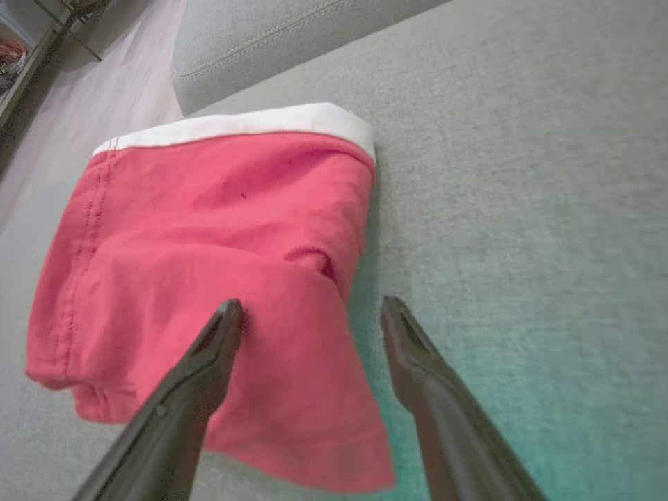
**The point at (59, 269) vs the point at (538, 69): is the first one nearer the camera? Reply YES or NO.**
YES

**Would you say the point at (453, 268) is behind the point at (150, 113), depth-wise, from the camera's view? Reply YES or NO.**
NO

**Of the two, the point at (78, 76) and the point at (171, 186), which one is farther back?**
The point at (78, 76)

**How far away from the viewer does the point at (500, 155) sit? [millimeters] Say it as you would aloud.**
One hundred sixty-four millimetres

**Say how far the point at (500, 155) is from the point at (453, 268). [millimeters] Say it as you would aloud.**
Fifty-nine millimetres

